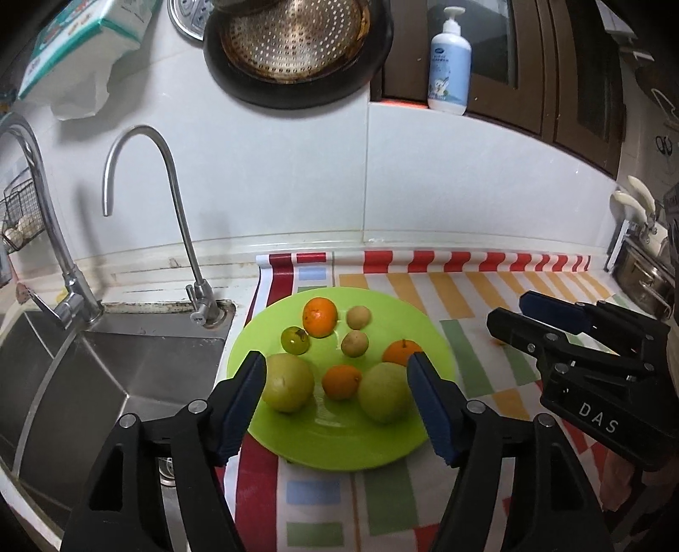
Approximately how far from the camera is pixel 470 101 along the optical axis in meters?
0.311

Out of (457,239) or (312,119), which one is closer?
(312,119)

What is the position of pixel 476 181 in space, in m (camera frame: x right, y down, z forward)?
(0.215, -0.165, 0.333)

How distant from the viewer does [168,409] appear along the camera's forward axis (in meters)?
0.219

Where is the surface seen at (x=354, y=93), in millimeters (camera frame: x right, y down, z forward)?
(24, -244, 259)

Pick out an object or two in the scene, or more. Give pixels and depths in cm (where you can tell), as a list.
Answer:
- soap bottle (448, 63)
- steel sink (127, 374): 24.9 cm
- strainer (293, 46)
- lime-green plate (339, 450): 17.4 cm
- small green fruit (294, 339): 25.2 cm

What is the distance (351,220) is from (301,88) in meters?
0.198

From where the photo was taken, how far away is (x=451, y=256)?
37.7cm

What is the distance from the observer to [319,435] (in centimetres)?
18.7

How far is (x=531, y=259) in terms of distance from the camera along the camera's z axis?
39.0 cm

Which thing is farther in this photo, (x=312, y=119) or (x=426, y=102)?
(x=426, y=102)

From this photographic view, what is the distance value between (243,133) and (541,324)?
36.2 centimetres

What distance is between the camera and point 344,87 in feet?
0.785

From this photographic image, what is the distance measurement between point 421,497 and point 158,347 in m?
0.351

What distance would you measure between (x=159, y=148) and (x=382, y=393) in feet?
0.973

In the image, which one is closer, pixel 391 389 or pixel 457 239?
pixel 391 389

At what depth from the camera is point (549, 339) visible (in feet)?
0.304

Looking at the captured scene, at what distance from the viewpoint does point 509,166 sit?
1.036ft
